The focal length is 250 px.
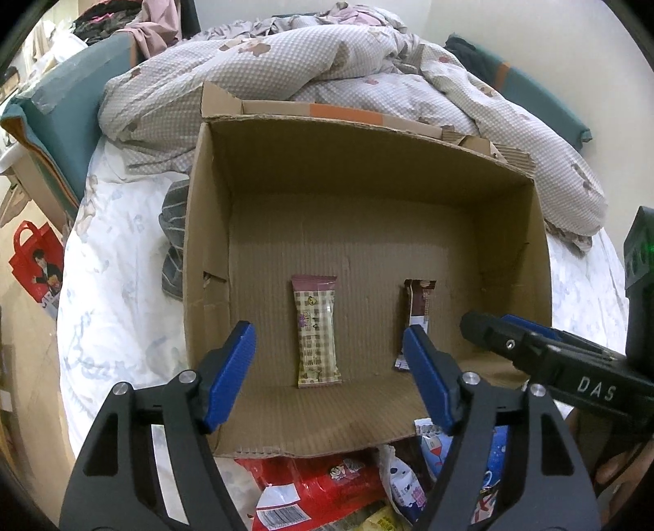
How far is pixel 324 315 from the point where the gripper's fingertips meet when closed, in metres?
0.074

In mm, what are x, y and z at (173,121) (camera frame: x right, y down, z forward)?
(-216, -196, 260)

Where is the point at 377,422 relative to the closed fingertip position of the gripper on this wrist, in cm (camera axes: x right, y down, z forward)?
(3.1, 6.6, 0.3)

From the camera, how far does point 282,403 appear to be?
0.532ft

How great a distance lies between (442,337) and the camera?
0.233 m

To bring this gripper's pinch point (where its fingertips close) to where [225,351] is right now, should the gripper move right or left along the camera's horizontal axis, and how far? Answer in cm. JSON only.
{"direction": "left", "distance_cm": 4.0}

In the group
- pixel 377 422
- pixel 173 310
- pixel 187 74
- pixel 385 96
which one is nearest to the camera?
pixel 377 422

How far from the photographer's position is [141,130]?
0.258 meters

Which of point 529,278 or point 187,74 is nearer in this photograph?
point 529,278

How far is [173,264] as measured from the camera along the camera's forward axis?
0.212 meters

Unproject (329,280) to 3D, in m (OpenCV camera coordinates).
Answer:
(0.001, 0.015, 0.216)

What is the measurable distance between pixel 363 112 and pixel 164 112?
0.901 feet

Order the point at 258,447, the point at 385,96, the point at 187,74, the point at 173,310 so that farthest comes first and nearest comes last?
the point at 385,96, the point at 187,74, the point at 173,310, the point at 258,447

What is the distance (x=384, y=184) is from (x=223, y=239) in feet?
0.466

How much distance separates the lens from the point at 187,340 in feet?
0.318

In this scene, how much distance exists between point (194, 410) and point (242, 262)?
152mm

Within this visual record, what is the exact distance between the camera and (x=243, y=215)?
0.208 metres

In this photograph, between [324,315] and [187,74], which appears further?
[187,74]

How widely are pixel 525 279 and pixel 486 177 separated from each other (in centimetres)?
10.8

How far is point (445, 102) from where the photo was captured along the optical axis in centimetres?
38.4

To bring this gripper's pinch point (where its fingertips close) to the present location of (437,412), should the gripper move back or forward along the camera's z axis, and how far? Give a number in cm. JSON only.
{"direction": "back", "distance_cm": 6.3}

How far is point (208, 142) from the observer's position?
0.117 metres

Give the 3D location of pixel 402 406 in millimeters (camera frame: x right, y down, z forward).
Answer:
(53, 102, 152)

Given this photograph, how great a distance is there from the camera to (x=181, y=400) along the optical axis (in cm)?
6.0

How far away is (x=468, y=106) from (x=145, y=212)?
572 mm

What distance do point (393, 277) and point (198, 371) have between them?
0.190 m

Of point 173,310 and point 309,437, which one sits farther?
point 173,310
